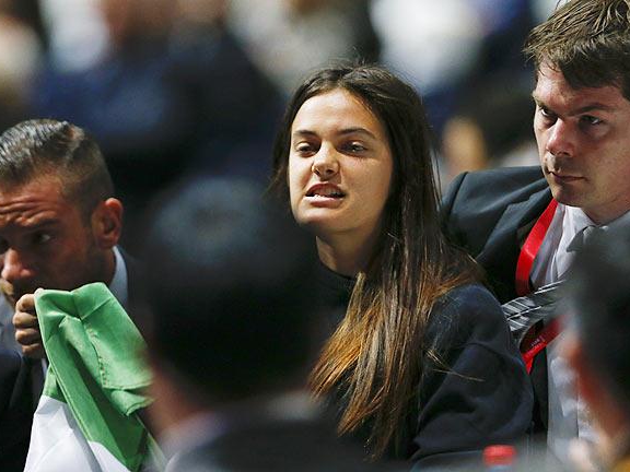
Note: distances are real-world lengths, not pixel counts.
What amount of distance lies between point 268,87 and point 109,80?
550 mm

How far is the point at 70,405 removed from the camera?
5.31m

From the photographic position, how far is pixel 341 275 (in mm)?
5805

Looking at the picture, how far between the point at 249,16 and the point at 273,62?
26 centimetres

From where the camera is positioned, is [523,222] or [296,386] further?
[523,222]

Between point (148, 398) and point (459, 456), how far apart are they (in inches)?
24.0

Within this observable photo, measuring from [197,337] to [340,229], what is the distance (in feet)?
8.59

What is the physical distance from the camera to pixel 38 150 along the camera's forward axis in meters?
7.20

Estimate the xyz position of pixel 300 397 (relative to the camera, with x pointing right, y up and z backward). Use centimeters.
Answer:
(-2, -19, -321)

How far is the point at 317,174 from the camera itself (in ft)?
19.2

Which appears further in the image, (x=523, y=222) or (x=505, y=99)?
(x=505, y=99)

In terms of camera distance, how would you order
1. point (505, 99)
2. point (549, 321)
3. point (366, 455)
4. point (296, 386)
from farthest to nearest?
point (505, 99)
point (549, 321)
point (366, 455)
point (296, 386)

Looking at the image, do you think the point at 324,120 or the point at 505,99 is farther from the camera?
the point at 505,99

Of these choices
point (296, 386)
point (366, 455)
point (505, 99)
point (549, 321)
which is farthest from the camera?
point (505, 99)

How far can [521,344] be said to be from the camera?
19.6ft

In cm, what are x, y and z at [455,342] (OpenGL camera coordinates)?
(27, -20, -532)

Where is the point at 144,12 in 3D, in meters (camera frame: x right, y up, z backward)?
(-0.56, 0.74, -9.22)

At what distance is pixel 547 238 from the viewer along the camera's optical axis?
6.30 m

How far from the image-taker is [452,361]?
5314 mm

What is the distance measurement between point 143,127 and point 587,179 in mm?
2933

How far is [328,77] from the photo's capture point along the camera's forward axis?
6.03 m

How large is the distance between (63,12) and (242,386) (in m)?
6.74

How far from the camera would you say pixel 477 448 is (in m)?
5.12
